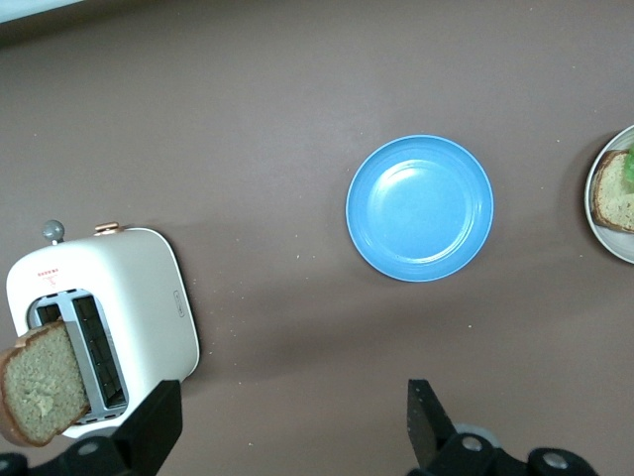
How long would a straight line from point (91, 117) to point (267, 322) be (inches)? Leave out the unit.
Answer:
15.4
How long would a straight line from point (133, 295) to point (254, 297) be (inches)? Leave out the unit.
Answer:
7.1
How long would a straight line from point (1, 137) to point (241, 201) be (inches)? Leave out the unit.
Answer:
14.3
